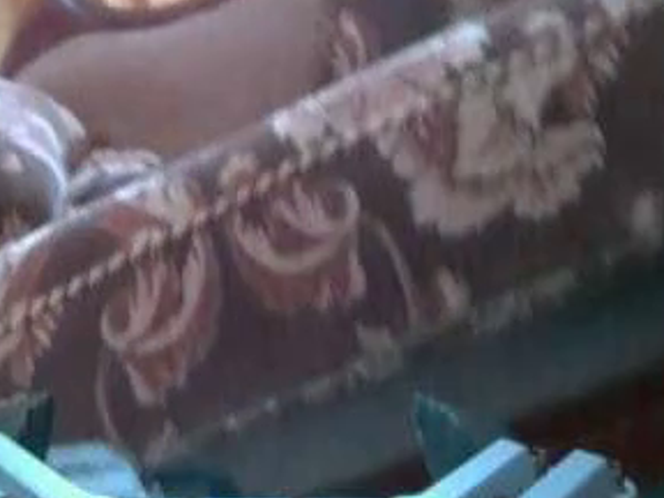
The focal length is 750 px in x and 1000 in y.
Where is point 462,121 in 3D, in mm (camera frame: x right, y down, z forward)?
(124, -96, 768)

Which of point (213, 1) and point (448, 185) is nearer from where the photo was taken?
point (448, 185)

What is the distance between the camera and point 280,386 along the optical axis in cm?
76.7

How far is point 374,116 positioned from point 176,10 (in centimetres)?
105.0

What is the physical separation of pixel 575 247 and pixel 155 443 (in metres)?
0.434

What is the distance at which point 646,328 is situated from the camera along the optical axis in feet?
2.870

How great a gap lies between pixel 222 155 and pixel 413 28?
24.41 inches

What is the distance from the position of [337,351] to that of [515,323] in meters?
0.213

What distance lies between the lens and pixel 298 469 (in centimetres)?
87.1

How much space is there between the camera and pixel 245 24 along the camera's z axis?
1640 millimetres

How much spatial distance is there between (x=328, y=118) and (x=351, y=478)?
30.7cm

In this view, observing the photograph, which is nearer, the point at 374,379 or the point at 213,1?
the point at 374,379

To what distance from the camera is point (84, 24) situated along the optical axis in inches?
66.88

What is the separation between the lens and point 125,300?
2.519ft

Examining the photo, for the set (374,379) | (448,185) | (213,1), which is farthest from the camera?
(213,1)

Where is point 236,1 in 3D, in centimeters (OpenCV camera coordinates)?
(-21.9, -42.4, 167.6)

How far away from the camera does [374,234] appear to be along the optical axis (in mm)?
763

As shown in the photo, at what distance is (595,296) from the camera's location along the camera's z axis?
2.827ft

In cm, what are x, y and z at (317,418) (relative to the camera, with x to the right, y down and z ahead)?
(-2.1, 14.0, 86.2)

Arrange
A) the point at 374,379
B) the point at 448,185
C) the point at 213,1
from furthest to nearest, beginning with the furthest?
the point at 213,1
the point at 374,379
the point at 448,185

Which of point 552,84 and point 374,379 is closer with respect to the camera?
point 552,84

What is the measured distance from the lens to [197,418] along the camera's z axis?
76.9cm

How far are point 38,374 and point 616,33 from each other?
63.8 centimetres
